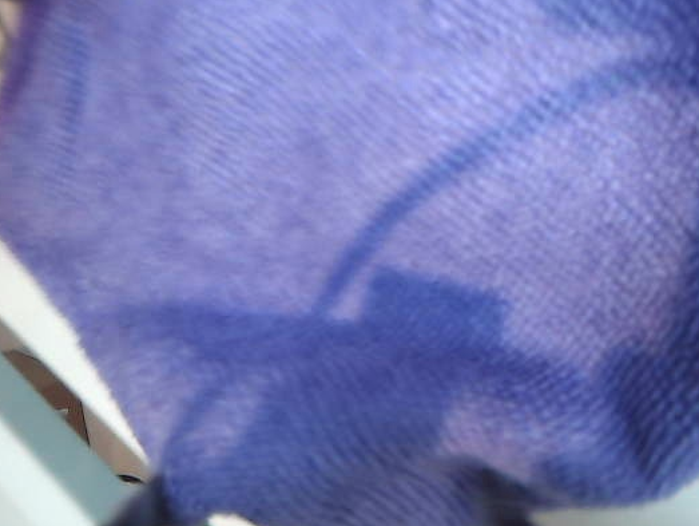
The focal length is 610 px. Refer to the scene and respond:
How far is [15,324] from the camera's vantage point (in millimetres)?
225

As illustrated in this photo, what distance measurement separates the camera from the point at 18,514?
0.916 feet

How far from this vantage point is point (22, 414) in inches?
11.13

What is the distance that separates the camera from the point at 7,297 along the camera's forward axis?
0.223 metres

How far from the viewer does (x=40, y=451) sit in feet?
0.897

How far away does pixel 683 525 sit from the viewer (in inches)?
4.26

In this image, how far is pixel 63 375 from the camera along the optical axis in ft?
0.704

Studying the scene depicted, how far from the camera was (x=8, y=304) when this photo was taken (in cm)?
22.4

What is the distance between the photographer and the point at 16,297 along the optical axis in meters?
0.219
